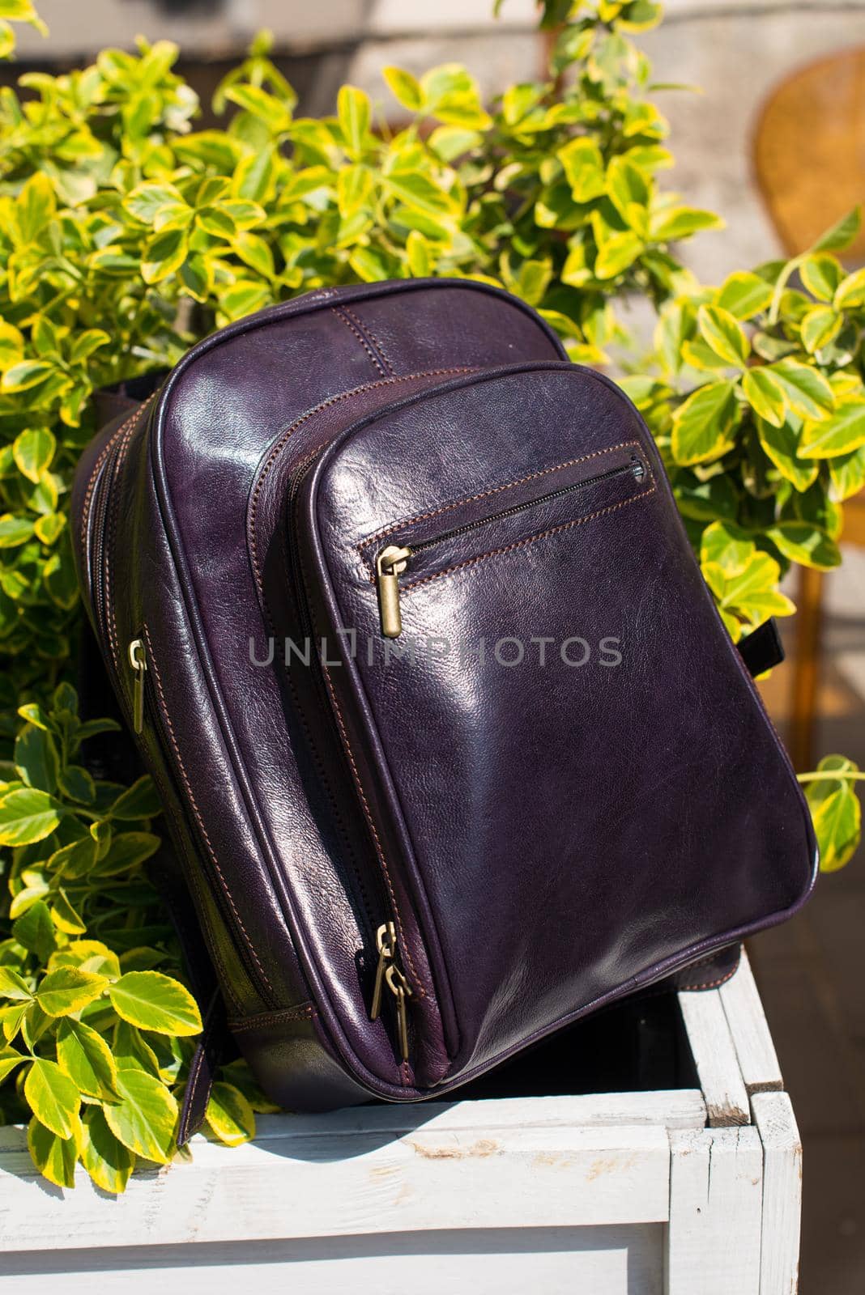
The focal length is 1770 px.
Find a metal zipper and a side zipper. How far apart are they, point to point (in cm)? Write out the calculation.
Metal zipper: pixel (386, 929), depth ≈ 80.0 cm
Side zipper: pixel (164, 749), depth ≈ 82.1 cm
Gap across the image ≈ 13.2 cm
Depth gap = 82.1 − 80.0 = 2.1 cm
Straight-line distance = √(gap across the image² + depth gap²) = √(13.2² + 2.1²) = 13.4 cm
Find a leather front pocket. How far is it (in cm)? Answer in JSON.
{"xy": [536, 702], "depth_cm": 81.1}
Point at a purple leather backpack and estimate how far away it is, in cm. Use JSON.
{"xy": [423, 694], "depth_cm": 78.9}
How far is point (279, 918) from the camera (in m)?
0.805
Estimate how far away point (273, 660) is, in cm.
82.0
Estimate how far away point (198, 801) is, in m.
0.809
